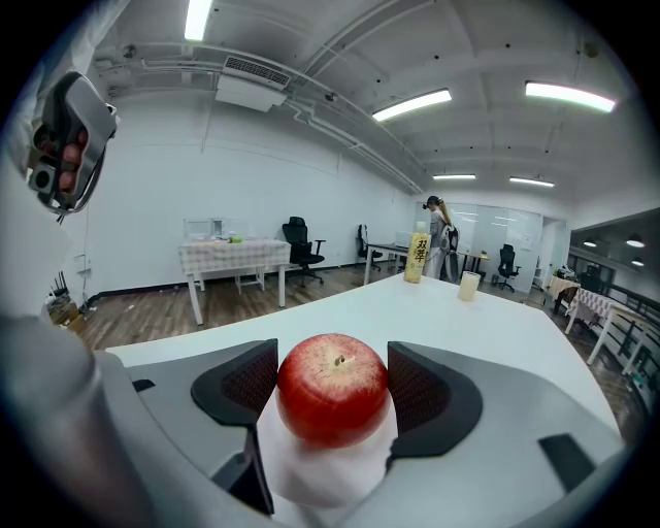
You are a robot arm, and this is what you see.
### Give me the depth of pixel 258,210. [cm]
227.4

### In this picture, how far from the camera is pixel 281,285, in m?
1.720

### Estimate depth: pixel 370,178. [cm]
366.9

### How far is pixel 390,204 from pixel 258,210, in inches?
150.9

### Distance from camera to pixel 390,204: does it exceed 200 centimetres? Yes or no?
Yes

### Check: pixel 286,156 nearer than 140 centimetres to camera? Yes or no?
No

